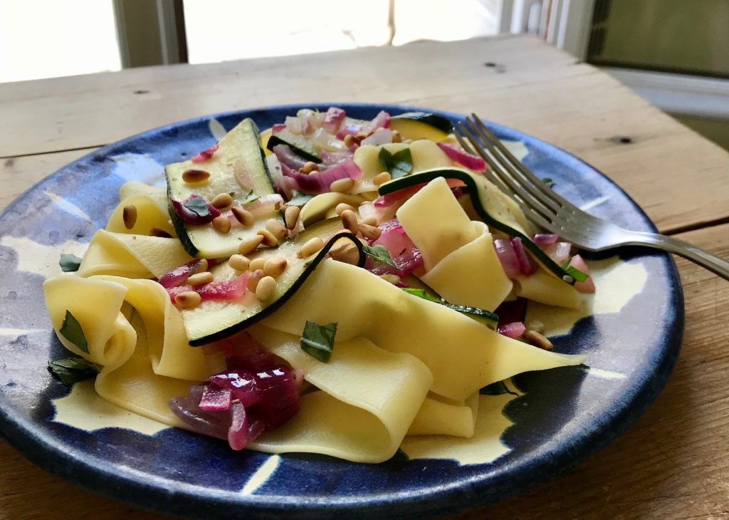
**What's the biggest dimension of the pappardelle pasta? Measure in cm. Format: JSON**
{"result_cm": 17.4}

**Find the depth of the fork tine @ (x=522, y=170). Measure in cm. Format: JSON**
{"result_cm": 39.8}

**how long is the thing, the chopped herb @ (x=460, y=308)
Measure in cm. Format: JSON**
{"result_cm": 3.2}

